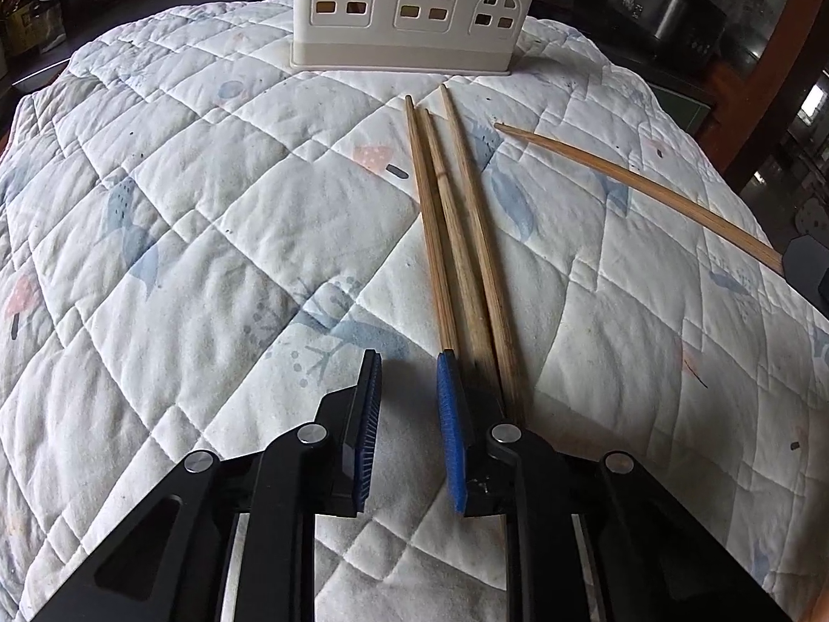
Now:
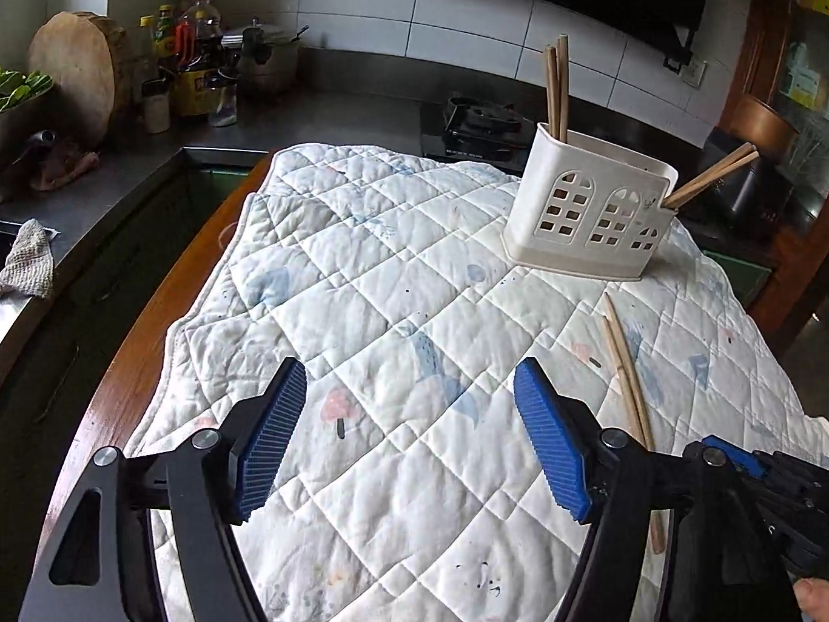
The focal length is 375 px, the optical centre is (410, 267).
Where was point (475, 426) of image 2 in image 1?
[147, 295]
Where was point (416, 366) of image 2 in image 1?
[102, 221]
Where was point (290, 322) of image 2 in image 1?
[14, 213]
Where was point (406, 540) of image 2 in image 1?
[58, 483]
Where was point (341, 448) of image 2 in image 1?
[11, 352]
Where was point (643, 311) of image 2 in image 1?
[507, 105]
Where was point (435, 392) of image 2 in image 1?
[112, 252]
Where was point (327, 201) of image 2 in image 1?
[99, 73]
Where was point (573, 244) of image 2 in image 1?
[375, 25]
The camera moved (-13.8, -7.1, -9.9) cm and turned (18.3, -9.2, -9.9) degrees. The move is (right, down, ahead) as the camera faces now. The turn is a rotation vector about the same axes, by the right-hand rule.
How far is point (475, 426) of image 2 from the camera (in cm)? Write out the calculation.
Match in image 1: (147, 295)
Lens distortion: too large to triangulate
Depth by eye ≈ 23.8 cm
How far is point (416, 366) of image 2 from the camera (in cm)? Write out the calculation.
Match in image 1: (102, 221)
Lens distortion: too large to triangulate
Depth by eye ≈ 27.2 cm
